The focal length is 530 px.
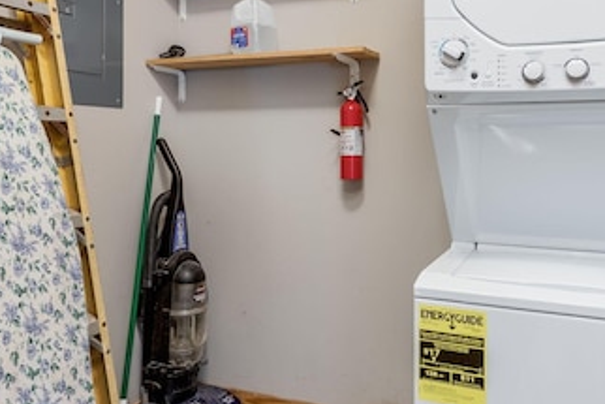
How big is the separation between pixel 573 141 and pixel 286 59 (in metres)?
1.21

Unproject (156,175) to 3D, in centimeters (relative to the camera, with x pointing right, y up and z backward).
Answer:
(-64, 13, -241)

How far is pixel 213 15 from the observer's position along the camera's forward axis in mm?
2343

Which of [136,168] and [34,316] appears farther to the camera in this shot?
[136,168]

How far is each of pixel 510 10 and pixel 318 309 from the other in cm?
153

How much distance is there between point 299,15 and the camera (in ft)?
7.07

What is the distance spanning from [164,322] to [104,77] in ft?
3.32

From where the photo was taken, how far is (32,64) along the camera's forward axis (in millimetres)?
1715

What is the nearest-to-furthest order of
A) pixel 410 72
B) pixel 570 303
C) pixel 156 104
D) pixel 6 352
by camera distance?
1. pixel 570 303
2. pixel 6 352
3. pixel 410 72
4. pixel 156 104

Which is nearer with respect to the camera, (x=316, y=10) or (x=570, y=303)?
(x=570, y=303)

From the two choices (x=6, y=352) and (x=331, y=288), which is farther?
(x=331, y=288)

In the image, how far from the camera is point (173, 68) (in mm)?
2322

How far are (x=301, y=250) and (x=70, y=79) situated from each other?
1.11 metres

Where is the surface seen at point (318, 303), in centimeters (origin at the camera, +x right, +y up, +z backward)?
(7, -41, -227)

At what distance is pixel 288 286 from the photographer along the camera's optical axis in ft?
7.59

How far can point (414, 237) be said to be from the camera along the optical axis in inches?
81.1

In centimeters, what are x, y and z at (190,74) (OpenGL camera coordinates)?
(-50, 59, -240)

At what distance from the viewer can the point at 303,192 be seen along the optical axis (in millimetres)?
2234

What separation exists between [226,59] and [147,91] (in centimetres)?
44

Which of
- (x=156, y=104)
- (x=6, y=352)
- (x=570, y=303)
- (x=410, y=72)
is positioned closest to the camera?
(x=570, y=303)

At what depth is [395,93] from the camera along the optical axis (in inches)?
79.6

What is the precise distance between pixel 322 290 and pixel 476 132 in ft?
3.97

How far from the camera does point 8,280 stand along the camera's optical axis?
4.45ft
